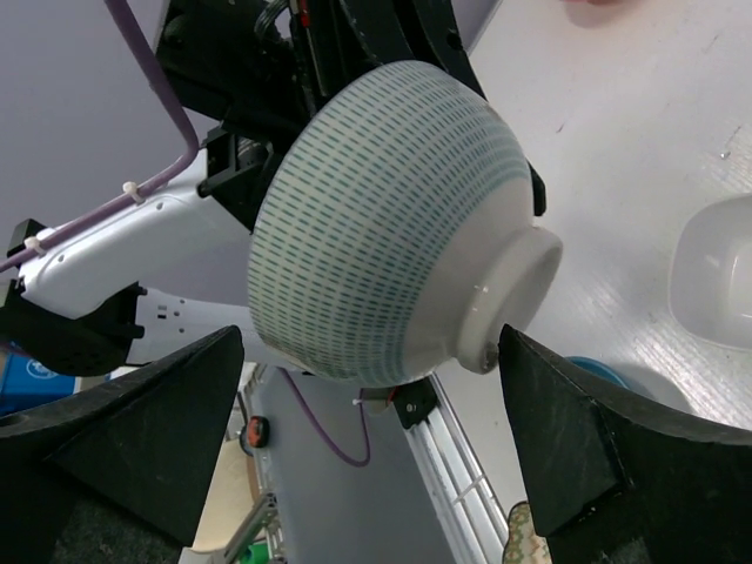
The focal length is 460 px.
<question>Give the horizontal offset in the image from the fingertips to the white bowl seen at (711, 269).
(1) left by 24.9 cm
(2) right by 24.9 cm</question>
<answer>(2) right by 24.9 cm</answer>
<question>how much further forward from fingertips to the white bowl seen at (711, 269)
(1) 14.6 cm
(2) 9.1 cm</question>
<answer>(1) 14.6 cm</answer>
